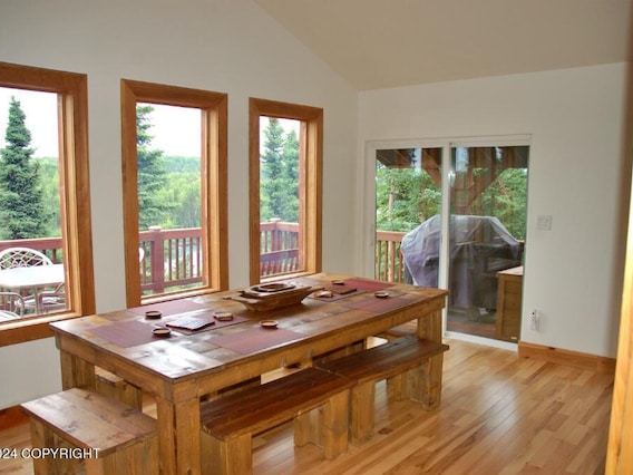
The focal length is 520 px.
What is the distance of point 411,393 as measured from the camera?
3.49 m

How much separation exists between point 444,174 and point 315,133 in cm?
127

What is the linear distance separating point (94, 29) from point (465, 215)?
3.34m

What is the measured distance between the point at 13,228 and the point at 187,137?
137 centimetres

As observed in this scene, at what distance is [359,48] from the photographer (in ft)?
15.0

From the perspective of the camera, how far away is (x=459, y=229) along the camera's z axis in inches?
191

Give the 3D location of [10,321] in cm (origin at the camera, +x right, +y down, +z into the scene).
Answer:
(-187, 51, 324)

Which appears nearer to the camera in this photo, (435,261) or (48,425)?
(48,425)

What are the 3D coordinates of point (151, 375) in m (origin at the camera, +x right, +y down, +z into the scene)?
(-0.64, 0.53, 2.03)

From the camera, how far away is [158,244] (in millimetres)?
3940

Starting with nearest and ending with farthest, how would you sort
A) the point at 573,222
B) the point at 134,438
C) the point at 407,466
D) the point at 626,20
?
1. the point at 134,438
2. the point at 407,466
3. the point at 626,20
4. the point at 573,222

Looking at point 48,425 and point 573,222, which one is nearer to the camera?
point 48,425

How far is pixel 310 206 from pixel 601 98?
2.60 meters

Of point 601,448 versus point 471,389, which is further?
point 471,389

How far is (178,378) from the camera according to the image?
1938mm

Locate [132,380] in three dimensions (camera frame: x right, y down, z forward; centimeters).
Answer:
(-75, 58, 214)

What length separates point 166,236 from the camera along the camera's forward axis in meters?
3.98

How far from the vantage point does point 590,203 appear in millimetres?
4016

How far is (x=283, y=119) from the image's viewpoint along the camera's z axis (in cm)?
477

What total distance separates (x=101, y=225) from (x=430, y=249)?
298 cm

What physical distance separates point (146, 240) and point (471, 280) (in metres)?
2.90

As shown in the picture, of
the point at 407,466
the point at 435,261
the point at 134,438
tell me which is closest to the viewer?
the point at 134,438

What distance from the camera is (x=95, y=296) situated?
11.4 feet
